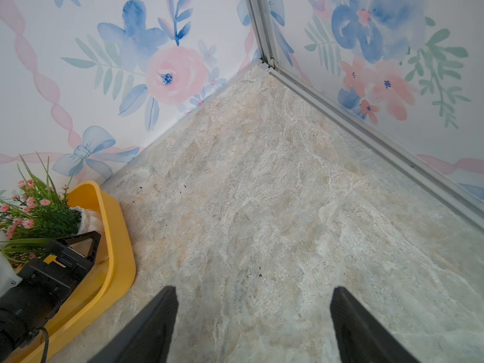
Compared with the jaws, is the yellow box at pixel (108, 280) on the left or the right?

Left.

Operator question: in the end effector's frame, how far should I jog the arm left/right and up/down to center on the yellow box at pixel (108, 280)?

23.5 cm left, 18.6 cm down.

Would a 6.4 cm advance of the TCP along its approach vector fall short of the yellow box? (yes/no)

Yes.

